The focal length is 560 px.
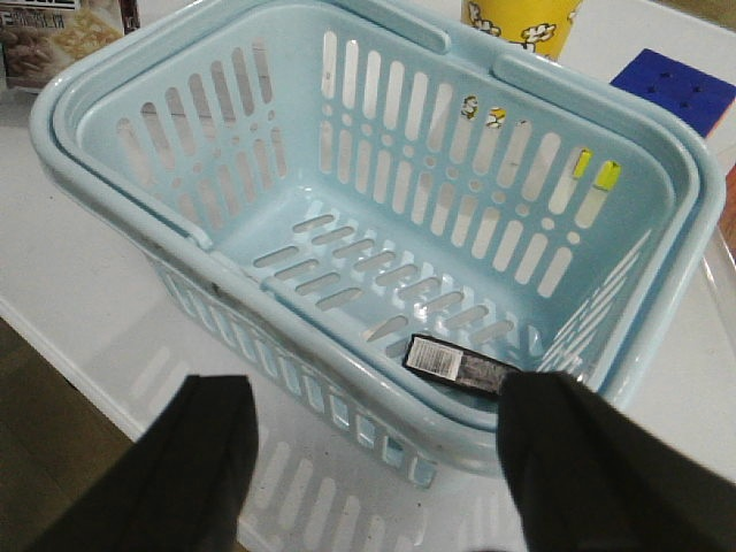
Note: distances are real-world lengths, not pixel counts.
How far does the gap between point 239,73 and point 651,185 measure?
0.885 feet

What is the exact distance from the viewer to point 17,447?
3.765 feet

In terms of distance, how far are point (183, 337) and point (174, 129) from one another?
15.3 centimetres

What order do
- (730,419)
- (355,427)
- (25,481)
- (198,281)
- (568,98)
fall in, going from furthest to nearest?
(25,481) → (730,419) → (355,427) → (568,98) → (198,281)

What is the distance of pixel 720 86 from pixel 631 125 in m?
0.246

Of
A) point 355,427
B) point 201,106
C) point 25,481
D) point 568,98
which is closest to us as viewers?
point 568,98

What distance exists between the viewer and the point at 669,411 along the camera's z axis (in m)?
0.405

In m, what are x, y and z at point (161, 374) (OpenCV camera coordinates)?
(-0.144, 0.079, 0.405)

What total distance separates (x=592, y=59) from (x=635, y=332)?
532mm

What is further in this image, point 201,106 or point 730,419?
point 730,419

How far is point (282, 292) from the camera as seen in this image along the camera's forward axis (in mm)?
231

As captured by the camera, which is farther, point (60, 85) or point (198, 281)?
point (60, 85)

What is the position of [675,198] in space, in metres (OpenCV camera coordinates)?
(0.158, -0.033, 0.290)

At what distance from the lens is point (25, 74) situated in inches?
21.49

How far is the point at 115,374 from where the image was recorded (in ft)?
1.325

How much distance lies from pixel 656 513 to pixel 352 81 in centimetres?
37.8

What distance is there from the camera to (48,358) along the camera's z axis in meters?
0.412

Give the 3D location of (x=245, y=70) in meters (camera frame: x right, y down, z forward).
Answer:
(-0.082, -0.132, 0.392)

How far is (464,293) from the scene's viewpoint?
17.62 inches

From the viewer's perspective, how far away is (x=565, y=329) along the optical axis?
37.0cm

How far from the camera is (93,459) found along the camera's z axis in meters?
1.135

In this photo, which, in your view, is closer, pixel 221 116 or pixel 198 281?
pixel 198 281

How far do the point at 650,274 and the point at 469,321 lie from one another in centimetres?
19.7
